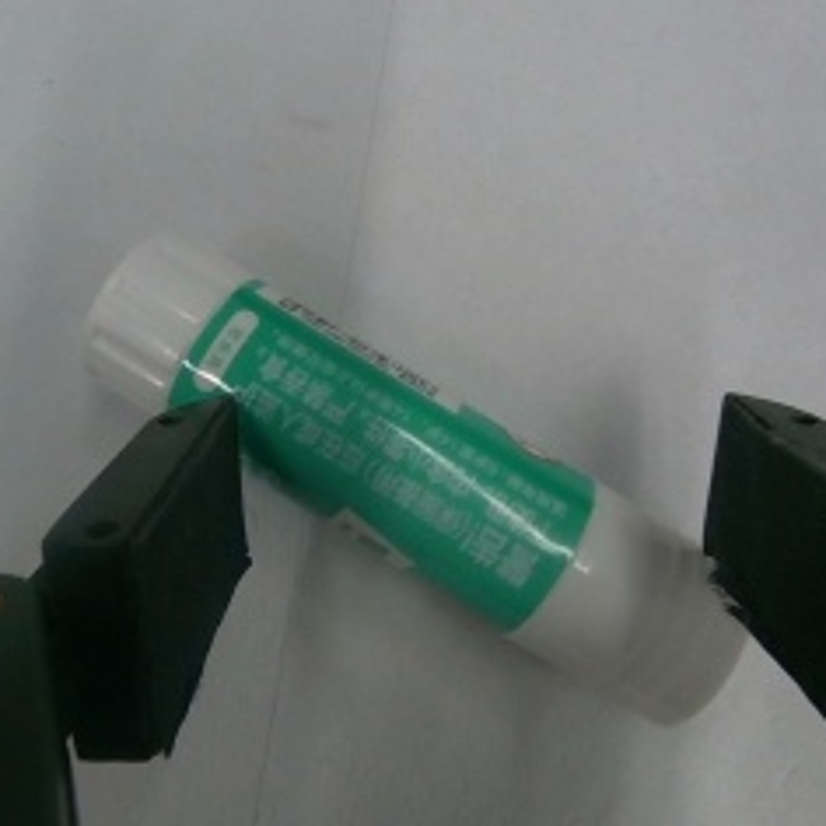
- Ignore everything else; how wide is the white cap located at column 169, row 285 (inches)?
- 0.6 inches
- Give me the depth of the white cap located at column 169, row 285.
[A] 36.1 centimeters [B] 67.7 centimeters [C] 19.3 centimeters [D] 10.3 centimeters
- D
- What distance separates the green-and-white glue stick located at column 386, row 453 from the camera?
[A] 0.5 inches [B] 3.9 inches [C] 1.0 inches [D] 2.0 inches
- B
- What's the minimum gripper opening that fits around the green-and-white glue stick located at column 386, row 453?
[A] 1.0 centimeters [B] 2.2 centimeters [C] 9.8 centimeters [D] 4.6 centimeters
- B
